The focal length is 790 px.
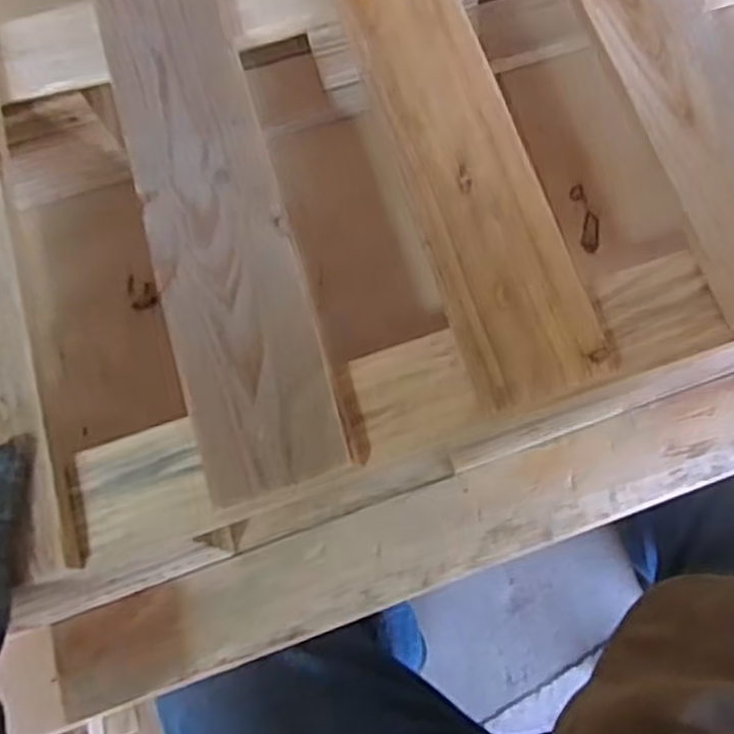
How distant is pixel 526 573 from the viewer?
3.627 feet

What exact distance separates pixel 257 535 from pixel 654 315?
0.287 metres

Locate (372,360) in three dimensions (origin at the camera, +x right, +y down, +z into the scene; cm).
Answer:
(0.7, -0.4, 44.4)

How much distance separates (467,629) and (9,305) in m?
0.811

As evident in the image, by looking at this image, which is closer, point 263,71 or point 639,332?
point 639,332

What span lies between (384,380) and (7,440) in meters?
0.192

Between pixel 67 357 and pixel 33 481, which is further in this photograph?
pixel 67 357

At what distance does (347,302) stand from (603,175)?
0.217 meters

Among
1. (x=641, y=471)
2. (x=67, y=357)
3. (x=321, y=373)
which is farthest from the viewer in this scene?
(x=67, y=357)

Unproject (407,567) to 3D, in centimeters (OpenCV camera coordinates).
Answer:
(3.0, 12.5, 50.8)

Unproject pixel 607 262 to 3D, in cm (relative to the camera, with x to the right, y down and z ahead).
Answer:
(18.1, -7.8, 56.4)

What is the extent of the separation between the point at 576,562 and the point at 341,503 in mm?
656

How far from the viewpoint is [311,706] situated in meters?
0.577

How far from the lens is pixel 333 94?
0.578m

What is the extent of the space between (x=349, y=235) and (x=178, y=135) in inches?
6.44

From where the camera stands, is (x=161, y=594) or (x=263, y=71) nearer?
(x=161, y=594)

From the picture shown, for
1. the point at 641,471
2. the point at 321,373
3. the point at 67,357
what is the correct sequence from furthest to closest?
the point at 67,357, the point at 641,471, the point at 321,373

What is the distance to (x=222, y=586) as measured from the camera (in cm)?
52.6

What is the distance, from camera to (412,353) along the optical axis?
44.3 cm

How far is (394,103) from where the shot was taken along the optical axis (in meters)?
0.470

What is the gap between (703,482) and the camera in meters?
0.499

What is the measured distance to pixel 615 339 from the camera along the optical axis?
42.9cm

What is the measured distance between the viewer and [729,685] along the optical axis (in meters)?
0.471
